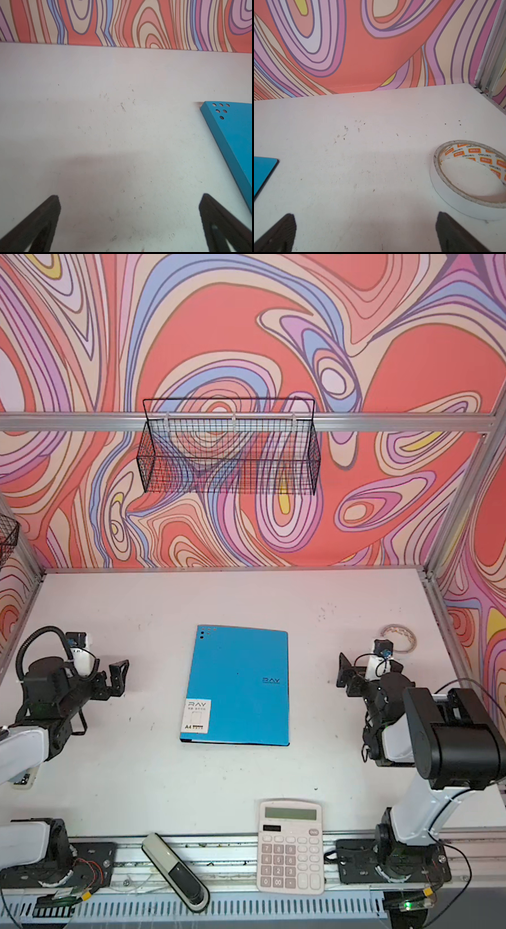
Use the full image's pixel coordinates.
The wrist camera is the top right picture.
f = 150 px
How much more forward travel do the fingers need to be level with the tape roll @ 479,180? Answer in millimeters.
80
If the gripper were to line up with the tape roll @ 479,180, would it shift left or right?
right
